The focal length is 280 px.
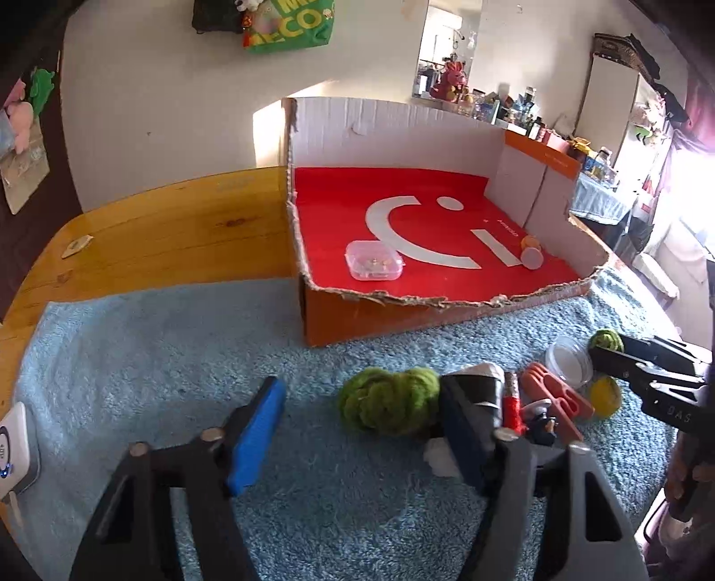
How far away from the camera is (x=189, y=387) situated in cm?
12.2

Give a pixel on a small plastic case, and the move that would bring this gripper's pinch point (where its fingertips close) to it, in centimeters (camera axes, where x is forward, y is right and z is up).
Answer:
(374, 267), offset (4.4, 1.1, 6.3)

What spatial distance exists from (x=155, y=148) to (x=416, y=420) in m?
1.405

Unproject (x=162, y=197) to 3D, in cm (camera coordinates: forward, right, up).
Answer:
(28.1, -26.7, 15.4)

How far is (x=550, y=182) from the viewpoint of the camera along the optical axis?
0.745 feet

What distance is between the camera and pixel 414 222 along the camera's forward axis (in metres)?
0.253

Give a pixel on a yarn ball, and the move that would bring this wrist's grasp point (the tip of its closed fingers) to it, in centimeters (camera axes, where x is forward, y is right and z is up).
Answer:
(389, 404), offset (-2.5, 1.3, -0.3)

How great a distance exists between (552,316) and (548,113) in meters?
1.832

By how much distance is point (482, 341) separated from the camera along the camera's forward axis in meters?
0.162

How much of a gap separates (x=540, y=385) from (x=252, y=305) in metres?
0.182

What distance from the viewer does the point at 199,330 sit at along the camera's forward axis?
146 mm

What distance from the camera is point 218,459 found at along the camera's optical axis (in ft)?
0.212

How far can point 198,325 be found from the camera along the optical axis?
149mm

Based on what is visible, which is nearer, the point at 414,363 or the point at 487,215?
the point at 414,363

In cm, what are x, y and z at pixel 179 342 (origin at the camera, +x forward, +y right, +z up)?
(13.8, -10.7, -1.9)

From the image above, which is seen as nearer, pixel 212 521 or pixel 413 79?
pixel 212 521

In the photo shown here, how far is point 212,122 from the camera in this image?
2.770 ft

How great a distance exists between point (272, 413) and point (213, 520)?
0.192ft

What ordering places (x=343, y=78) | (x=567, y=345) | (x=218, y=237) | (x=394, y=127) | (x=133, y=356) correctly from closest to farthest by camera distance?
(x=133, y=356)
(x=567, y=345)
(x=218, y=237)
(x=394, y=127)
(x=343, y=78)
